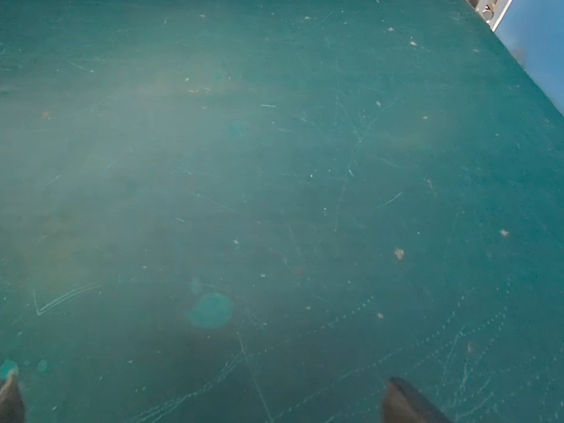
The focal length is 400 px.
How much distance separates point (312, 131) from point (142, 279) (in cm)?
14.1

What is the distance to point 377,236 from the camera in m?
0.226

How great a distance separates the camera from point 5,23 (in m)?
0.283

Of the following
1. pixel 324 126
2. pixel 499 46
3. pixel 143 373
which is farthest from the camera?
pixel 499 46

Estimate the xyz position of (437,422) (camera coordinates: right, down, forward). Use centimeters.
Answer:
(2.8, 3.7, 8.7)

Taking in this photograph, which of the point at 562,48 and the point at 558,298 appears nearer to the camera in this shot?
the point at 558,298

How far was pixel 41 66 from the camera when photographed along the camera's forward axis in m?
0.258

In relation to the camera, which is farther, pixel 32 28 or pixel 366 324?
pixel 32 28

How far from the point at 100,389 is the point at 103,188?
0.099 metres

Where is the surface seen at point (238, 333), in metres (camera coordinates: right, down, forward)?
(-0.021, 0.049, 0.179)

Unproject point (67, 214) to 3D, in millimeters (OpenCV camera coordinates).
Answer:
(-113, 2, 193)

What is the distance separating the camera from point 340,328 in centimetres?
19.2

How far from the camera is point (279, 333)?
0.184m

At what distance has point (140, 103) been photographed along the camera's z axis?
0.252 m

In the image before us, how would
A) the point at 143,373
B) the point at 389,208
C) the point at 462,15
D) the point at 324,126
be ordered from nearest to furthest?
the point at 143,373, the point at 389,208, the point at 324,126, the point at 462,15

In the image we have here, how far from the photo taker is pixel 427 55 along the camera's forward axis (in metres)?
0.341

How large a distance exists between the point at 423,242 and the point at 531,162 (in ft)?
0.342

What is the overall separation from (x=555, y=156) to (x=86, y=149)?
29.0 cm

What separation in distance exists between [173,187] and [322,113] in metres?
0.116

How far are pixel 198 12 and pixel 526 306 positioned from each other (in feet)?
0.957

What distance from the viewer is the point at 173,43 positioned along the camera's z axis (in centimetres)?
29.9

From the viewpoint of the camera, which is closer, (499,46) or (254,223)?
(254,223)

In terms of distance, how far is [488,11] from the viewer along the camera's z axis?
1.468 feet
